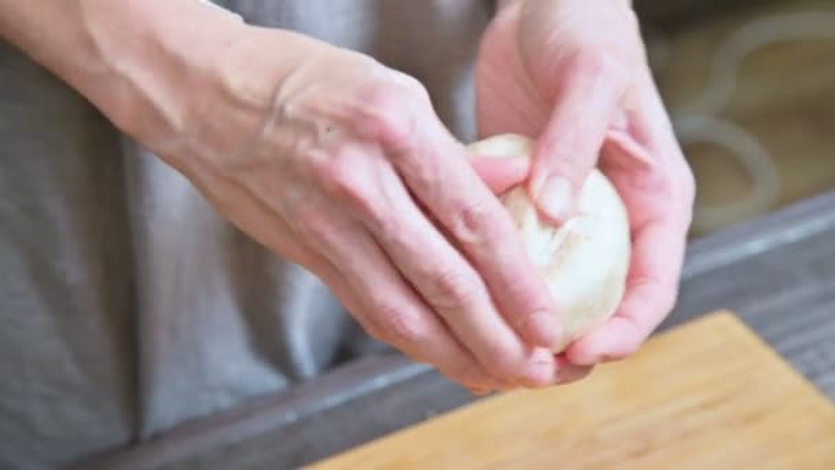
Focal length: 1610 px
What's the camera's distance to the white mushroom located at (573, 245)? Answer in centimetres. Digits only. 59.3
